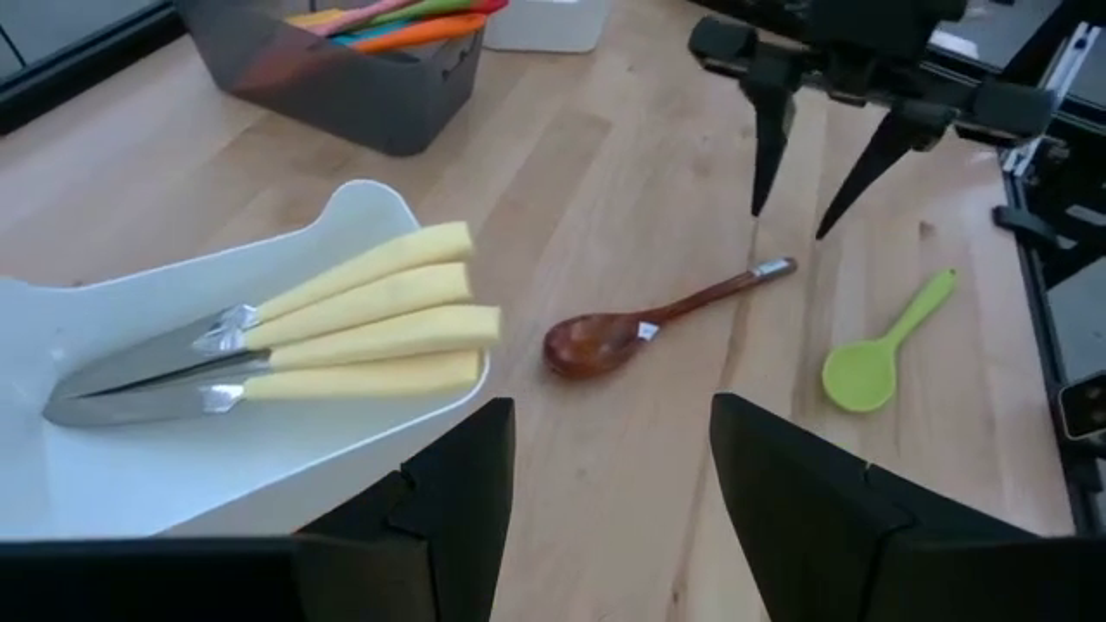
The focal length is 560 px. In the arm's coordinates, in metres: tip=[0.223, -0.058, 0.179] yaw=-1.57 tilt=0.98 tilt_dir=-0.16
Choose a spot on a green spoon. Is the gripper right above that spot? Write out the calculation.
Green spoon: at (882, 348)
Spot straight below the gripper: (485, 582)
Gap right in the picture ≈ 0.252 m
Gap up in the picture ≈ 0.151 m
Picture right, in the arm's axes = (cos(yaw), sin(yaw)) = (cos(-1.57), sin(-1.57)) = (0.001, -1.000)
Picture up, in the arm's axes = (-sin(yaw), cos(yaw)) = (1.000, 0.001)
Move = gap right · picture right + gap up · picture up = 0.252 · (0.001, -1.000) + 0.151 · (1.000, 0.001) = (0.151, -0.252) m
New position = tip + move = (0.223, -0.058) + (0.151, -0.252) = (0.374, -0.310) m
Length of the move = √(0.151² + (-0.252)²) = 0.294 m
Lined up (within 0.02 m)? 0.294 ≥ 0.02, so no
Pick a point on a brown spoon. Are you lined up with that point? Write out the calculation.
Brown spoon: at (657, 325)
Spot straight below the gripper: (485, 582)
Gap right in the picture ≈ 0.097 m
Gap up in the picture ≈ 0.153 m
Picture right, in the arm's axes = (cos(yaw), sin(yaw)) = (cos(-1.57), sin(-1.57)) = (0.001, -1.000)
Picture up, in the arm's axes = (-sin(yaw), cos(yaw)) = (1.000, 0.001)
Move = gap right · picture right + gap up · picture up = 0.097 · (0.001, -1.000) + 0.153 · (1.000, 0.001) = (0.153, -0.097) m
New position = tip + move = (0.223, -0.058) + (0.153, -0.097) = (0.376, -0.155) m
Length of the move = √(0.153² + (-0.097)²) = 0.181 m
Lined up (within 0.02 m)? 0.181 ≥ 0.02, so no
